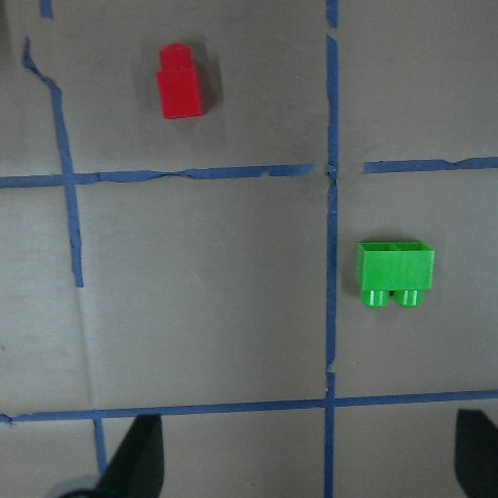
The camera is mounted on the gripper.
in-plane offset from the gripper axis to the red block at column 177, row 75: left: 8.7 centimetres, up: 17.1 centimetres
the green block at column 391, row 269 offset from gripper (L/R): right: 9.5 centimetres
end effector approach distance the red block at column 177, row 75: 24.5 centimetres
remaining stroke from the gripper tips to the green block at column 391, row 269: 27.2 centimetres
